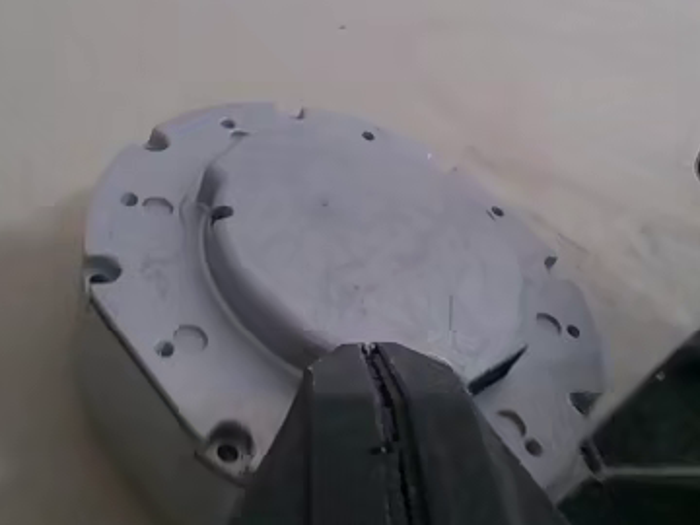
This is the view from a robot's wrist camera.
What is the depth value of the motor housing at <323, 290>? Roughly is fine.
roughly 12 centimetres
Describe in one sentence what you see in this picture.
A rounded grey metal-looking part with holes and notches around its rim and a raised flat centre sits on a pale surface, with dark gripper fingers in the foreground.
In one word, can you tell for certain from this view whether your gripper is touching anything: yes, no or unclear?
Unclear
Is distance camera to the spot at pixel <512, 436> smaller than 15 centimetres?
yes
Can you tell how much farther the camera is from the spot at pixel <127, 459> than from the spot at pixel <384, 424>? Roughly is fine.
roughly 5 centimetres
distance the spot at pixel <512, 244> and the motor housing at <323, 290>
Roughly is fine.
roughly 5 centimetres
